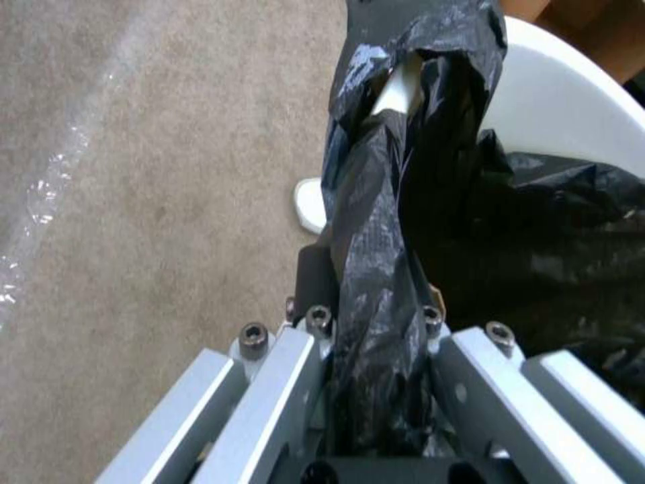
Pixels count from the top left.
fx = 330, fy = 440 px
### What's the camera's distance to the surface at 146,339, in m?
It's roughly 0.426 m from the lens.

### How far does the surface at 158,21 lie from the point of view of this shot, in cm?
Roughly 58.0 cm from the viewpoint.

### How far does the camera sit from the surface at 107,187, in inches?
The camera is 18.2 in from the surface at 107,187.

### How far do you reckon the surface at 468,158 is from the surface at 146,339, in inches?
16.6 in or so.

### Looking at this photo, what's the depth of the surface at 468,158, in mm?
Looks like 162 mm.

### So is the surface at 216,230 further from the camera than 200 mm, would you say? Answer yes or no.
yes

